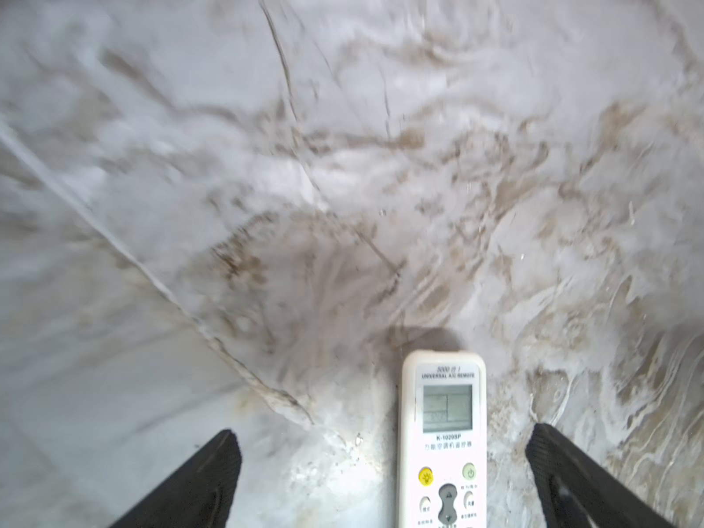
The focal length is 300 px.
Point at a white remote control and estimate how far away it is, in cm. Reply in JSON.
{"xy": [443, 378], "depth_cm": 16.4}
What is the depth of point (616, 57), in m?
0.250
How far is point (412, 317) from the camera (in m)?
0.185
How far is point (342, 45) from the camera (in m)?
0.191
